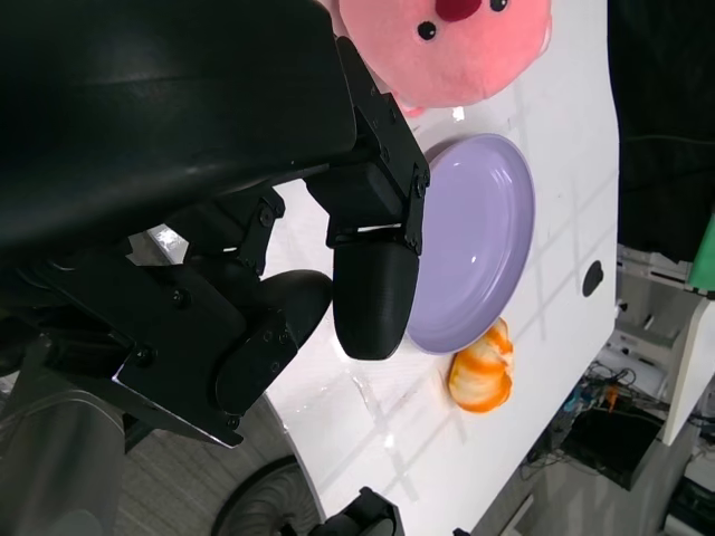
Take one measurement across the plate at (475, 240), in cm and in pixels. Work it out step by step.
Physical size ≈ 20.7 cm
Edge pixels: (460, 349), (490, 134)
Size in pixels = √((490 − 460)² + (349 − 134)²) = 217 px
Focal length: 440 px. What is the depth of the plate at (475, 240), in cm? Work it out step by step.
Depth = focal length × physical size ÷ size in pixels = 440 × 20.7 ÷ 217 = 42.0 cm
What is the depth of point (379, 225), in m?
0.130
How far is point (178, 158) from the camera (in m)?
0.061
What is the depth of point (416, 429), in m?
0.473
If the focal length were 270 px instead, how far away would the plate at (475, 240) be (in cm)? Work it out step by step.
Depth = focal length × physical size ÷ size in pixels = 270 × 20.7 ÷ 217 = 25.8 cm
